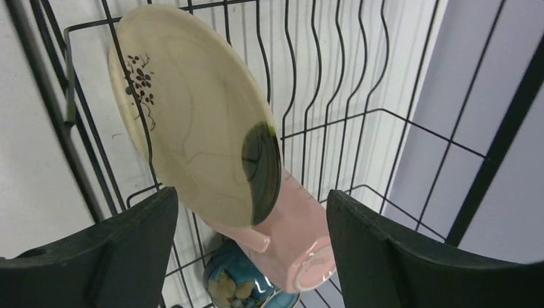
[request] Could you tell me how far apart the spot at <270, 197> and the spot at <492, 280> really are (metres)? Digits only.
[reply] 0.142
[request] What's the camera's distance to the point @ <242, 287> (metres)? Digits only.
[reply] 0.324
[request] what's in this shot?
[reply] A cream dish with a small dark floral print sits in a wire rack, with a pink item and a blue patterned item near it and two dark gripper fingers at the bottom edge.
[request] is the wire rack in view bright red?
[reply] No, the rack's wires are dark, close to black.
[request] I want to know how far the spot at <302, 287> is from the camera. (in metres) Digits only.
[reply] 0.258
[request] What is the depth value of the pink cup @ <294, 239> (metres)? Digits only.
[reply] 0.242
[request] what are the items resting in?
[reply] a dark wire dish rack
